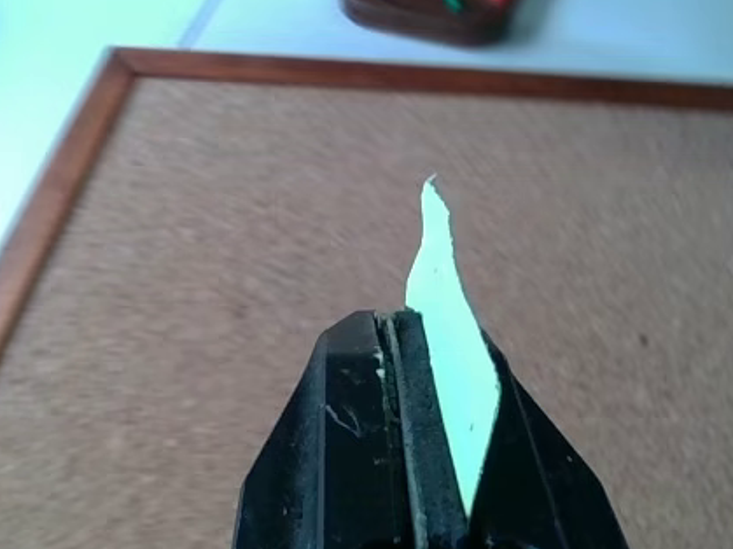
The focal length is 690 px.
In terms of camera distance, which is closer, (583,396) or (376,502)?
(376,502)

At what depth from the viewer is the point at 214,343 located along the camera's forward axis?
8.61 inches

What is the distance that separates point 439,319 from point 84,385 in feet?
0.534

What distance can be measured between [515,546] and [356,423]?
1.8cm

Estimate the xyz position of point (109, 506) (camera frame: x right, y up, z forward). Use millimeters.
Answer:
(-71, -65, 187)

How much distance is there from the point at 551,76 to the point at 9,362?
23.2 centimetres

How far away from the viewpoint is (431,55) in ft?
1.013

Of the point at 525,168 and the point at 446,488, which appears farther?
the point at 525,168

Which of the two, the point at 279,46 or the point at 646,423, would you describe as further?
the point at 279,46

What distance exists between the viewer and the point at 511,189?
0.258 m

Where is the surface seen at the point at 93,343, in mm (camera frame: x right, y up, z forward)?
(-88, -22, 218)

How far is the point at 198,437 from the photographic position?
19.9 cm

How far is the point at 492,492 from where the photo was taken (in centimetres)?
6.2

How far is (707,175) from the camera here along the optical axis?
0.261 meters

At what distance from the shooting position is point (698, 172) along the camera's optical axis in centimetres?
26.2

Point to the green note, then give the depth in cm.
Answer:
[452, 327], 7.9 cm

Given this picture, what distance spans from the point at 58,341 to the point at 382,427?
18.2cm

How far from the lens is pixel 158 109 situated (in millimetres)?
289
